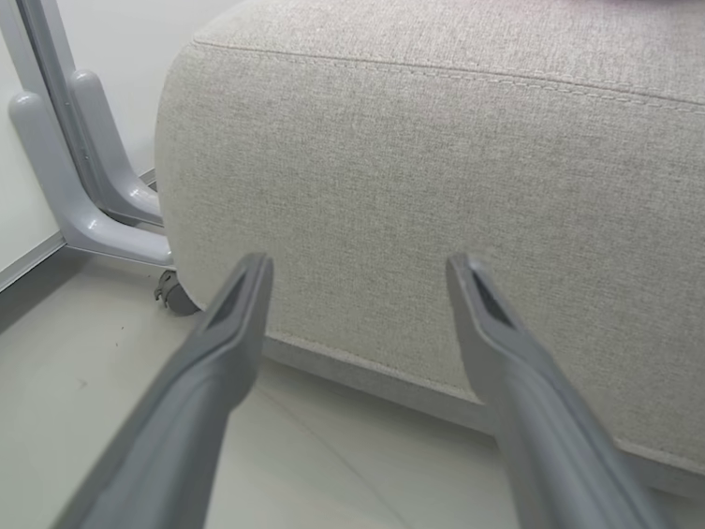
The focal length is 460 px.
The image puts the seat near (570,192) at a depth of 9 inches.
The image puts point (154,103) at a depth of 26 inches.
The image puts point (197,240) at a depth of 14 inches.
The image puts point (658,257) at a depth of 9 inches.
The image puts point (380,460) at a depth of 17 inches.
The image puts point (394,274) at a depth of 11 inches.
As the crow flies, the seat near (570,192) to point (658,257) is 2 inches.
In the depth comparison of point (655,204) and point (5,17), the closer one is point (655,204).
